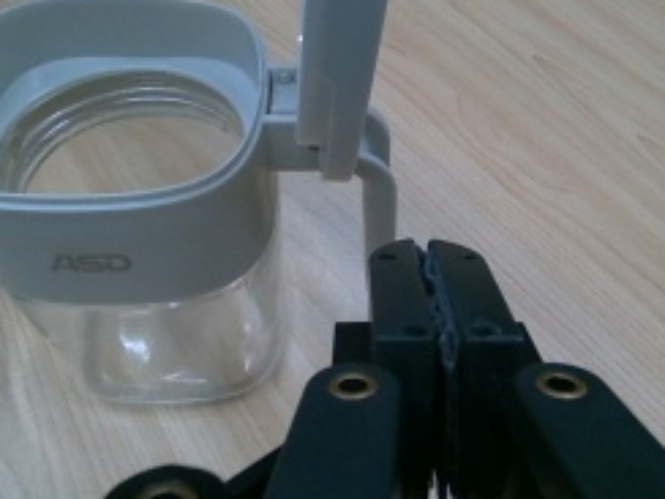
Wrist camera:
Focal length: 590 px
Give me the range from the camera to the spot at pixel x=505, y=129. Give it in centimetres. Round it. around 29 centimetres
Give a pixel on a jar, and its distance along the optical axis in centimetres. x=115, y=241, 13 centimetres
